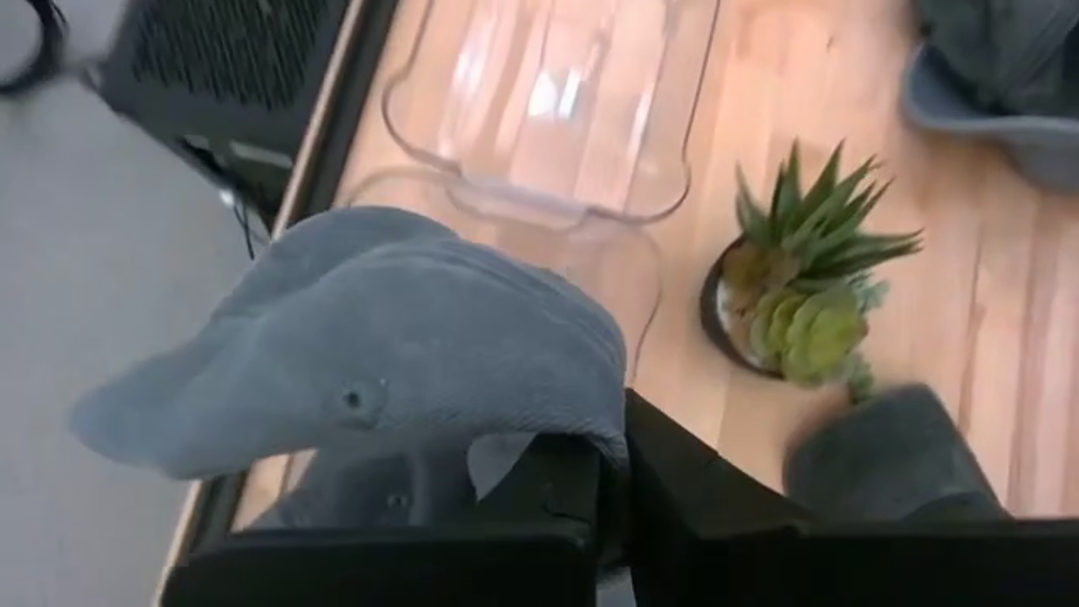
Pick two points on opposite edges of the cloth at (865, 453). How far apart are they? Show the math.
True size ≈ 12.5 cm
Edges: (789, 455), (969, 452)
Size in pixels = √((969 - 789)² + (455 - 452)²) = 180 px
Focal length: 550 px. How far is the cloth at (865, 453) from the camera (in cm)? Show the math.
Depth = focal length · true size / size in pixels = 550 · 12.5 / 180 = 38.2 cm
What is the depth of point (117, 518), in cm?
108.3
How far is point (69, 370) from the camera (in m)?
1.108
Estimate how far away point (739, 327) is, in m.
0.341
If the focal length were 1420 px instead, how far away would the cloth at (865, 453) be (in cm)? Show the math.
Depth = focal length · true size / size in pixels = 1420 · 12.5 / 180 = 98.6 cm
